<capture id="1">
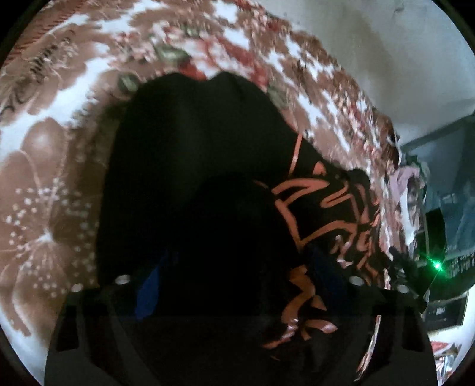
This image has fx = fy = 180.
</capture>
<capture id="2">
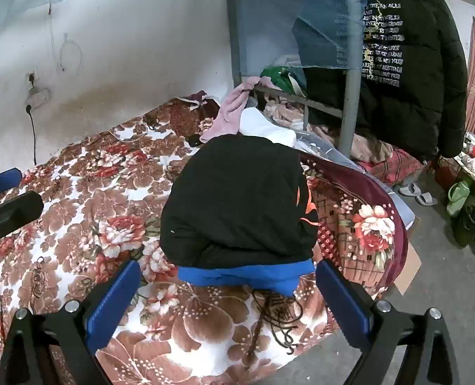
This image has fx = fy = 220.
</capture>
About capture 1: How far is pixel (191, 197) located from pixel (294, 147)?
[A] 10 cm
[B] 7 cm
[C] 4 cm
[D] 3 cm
A
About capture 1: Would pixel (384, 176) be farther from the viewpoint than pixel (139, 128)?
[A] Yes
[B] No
A
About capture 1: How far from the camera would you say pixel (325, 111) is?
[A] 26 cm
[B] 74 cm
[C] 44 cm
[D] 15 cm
C
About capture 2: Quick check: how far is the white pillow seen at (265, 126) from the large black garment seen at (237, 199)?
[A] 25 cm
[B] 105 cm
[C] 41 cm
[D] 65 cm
D
